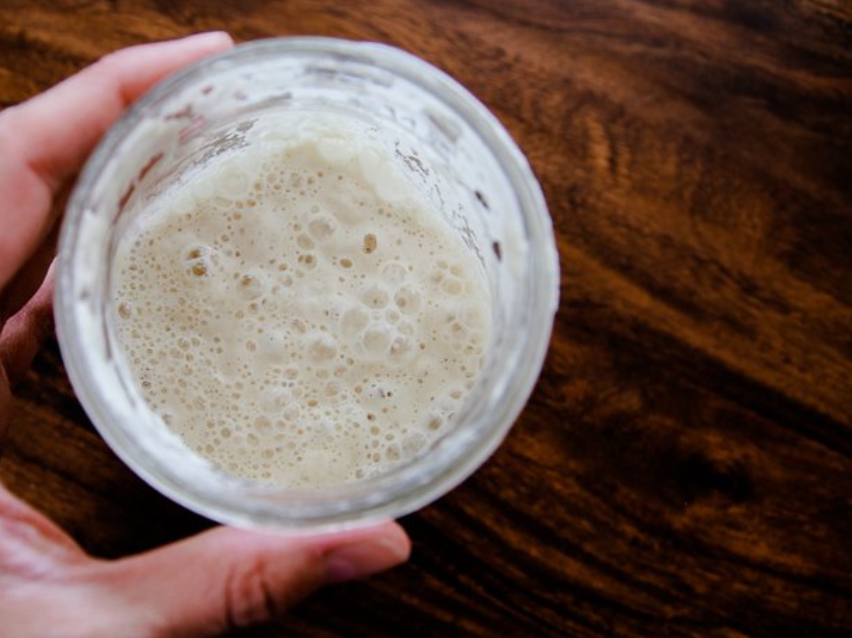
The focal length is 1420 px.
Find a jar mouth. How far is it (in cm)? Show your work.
Location: (194, 470)
Endpoints: (63, 348), (556, 268)
Size in the image = sqrt((556 - 63)^2 + (348 - 268)^2) = 499 px
Physical size ≈ 8.4 cm
Depth = focal length * physical size / size in the image = 1420 * 8.4 / 499 = 23.9 cm
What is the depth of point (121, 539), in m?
0.309
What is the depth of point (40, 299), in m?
0.301
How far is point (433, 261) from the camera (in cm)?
27.0
